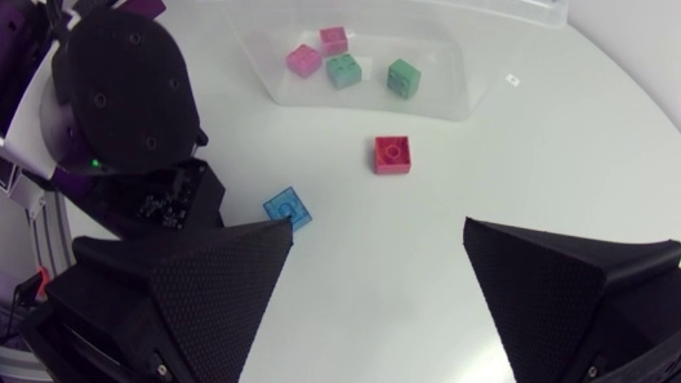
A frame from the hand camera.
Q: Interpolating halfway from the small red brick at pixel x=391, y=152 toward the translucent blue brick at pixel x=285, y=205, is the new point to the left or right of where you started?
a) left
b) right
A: a)
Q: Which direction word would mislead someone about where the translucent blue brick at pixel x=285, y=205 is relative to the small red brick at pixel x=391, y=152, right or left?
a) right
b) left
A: a)
